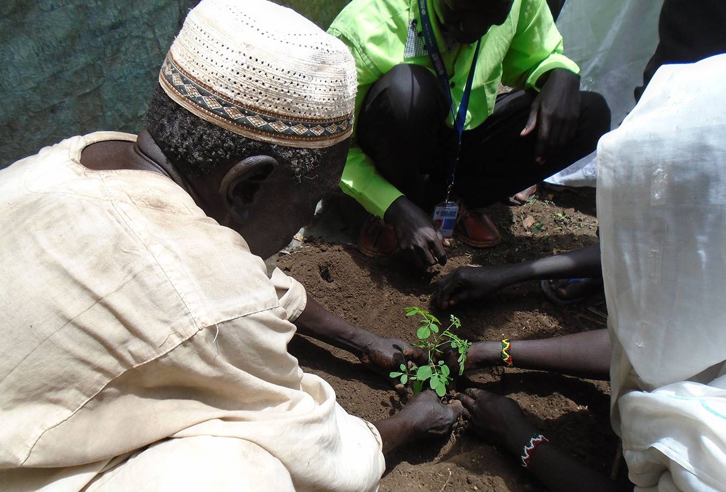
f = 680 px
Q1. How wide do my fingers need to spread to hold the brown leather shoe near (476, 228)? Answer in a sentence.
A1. I'd say 0.09 m.

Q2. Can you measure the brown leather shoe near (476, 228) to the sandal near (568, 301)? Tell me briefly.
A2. About 0.32 m.

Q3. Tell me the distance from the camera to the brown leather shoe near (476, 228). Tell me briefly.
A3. Somewhere near 1.80 m.

